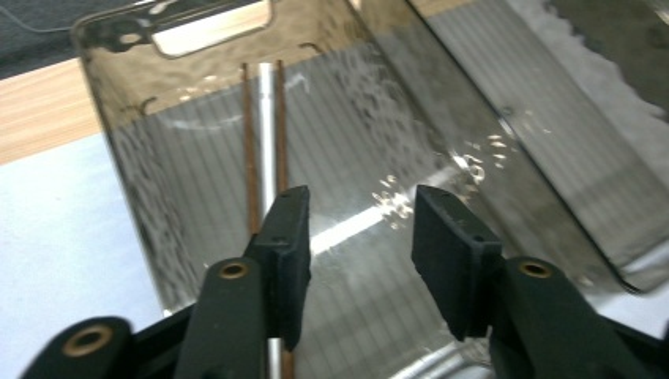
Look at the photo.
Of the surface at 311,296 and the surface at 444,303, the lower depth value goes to the surface at 444,303.
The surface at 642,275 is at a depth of 17 cm.
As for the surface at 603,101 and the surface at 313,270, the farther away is the surface at 603,101.
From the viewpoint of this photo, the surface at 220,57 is 26 cm away.
